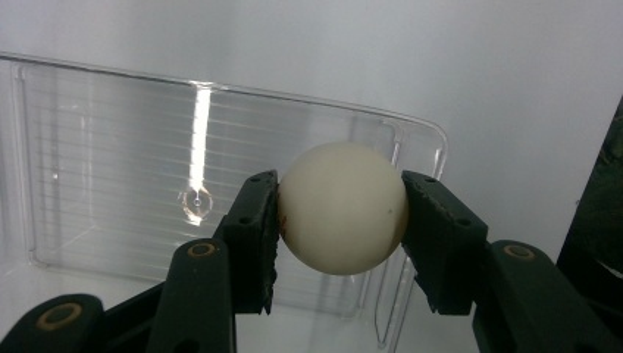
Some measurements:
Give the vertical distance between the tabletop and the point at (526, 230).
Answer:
0.0 centimeters
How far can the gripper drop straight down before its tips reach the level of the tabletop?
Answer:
10.7 centimeters
